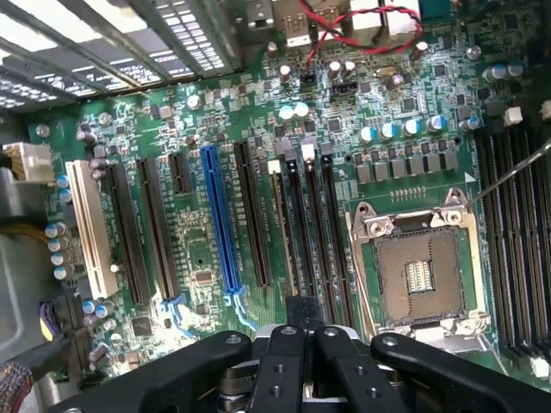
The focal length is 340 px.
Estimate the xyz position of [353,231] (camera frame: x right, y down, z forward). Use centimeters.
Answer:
(4.8, 1.3, 20.8)

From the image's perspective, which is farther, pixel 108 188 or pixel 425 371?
pixel 108 188

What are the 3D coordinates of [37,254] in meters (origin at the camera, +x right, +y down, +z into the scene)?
(-0.150, 0.028, 0.212)

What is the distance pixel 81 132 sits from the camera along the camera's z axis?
202mm

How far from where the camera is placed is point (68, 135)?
21.3 centimetres

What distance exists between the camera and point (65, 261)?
214mm

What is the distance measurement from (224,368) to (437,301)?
0.531 feet

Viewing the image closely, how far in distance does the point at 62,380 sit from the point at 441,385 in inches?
8.29

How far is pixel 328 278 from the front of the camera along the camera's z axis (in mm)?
209

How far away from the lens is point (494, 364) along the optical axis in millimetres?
211

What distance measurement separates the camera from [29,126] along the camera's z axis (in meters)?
0.21

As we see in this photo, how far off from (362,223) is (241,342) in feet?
0.42

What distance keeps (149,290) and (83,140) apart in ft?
0.33

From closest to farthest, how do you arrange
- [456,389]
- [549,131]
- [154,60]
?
1. [456,389]
2. [154,60]
3. [549,131]

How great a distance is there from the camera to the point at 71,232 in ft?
0.71

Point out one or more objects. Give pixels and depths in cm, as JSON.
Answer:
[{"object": "open processor socket", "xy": [423, 276], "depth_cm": 20.9}, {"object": "motherboard", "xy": [198, 258], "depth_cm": 21.7}]

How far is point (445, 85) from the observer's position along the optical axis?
20.0cm

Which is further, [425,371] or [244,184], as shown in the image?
[244,184]
